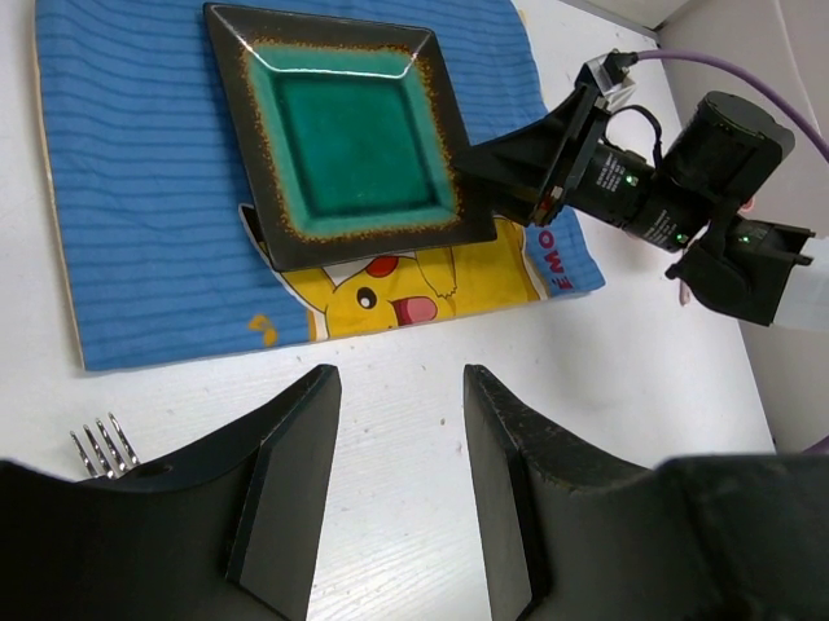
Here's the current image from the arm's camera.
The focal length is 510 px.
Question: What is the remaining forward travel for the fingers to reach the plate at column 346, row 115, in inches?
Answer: It's 12.2 inches.

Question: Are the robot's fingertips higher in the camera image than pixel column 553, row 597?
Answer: Yes.

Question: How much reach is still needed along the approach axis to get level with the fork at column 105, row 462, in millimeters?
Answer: About 33 millimeters, forward only.

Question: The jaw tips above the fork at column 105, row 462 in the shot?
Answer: Yes.

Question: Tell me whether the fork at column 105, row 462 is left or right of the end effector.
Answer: From what I can see, left.

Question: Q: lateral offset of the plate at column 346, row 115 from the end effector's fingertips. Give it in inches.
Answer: Estimate: 2.0 inches to the left.

